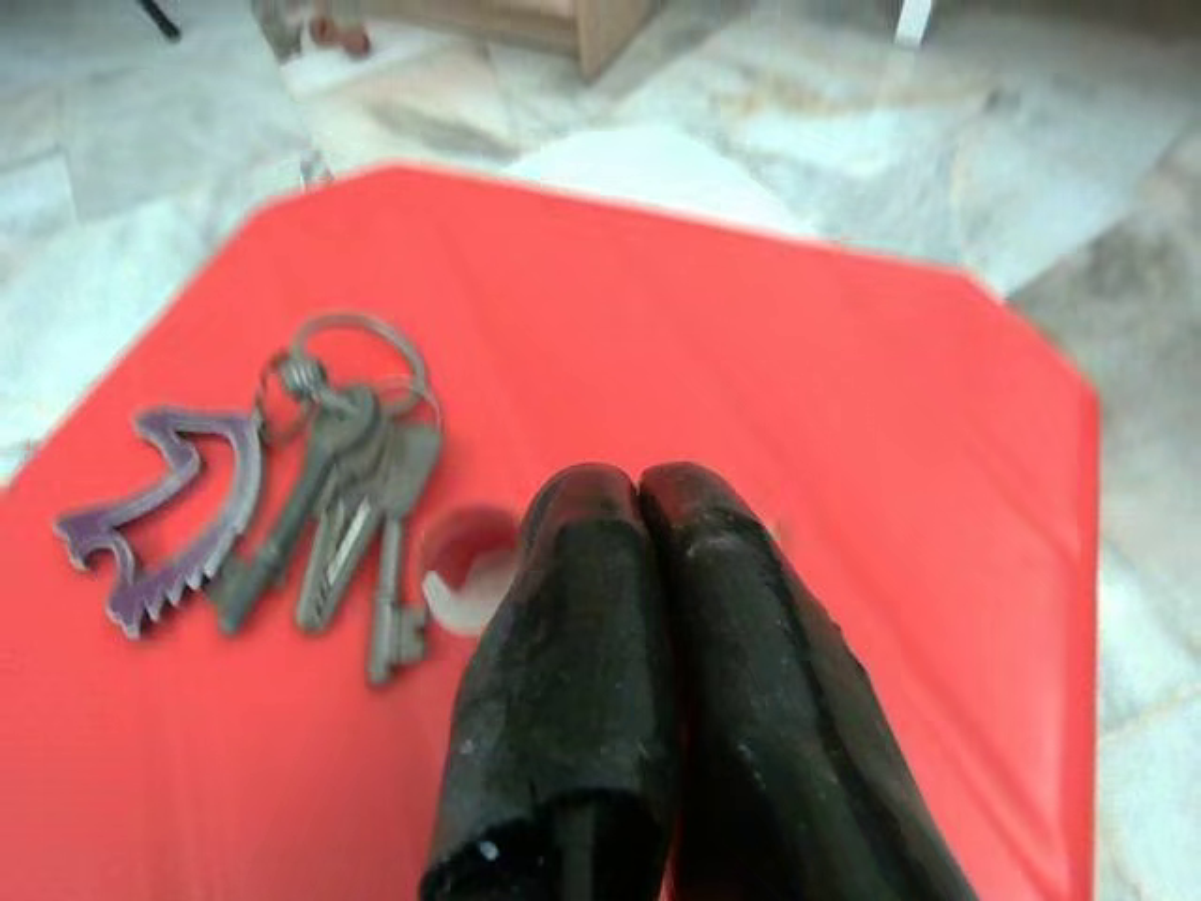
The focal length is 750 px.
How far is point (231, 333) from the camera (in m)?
0.22
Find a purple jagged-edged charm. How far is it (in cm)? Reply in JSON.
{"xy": [89, 530], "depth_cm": 18.7}
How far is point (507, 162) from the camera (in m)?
0.94
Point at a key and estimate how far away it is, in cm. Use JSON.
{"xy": [334, 432], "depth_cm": 19.2}
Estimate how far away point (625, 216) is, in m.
0.24
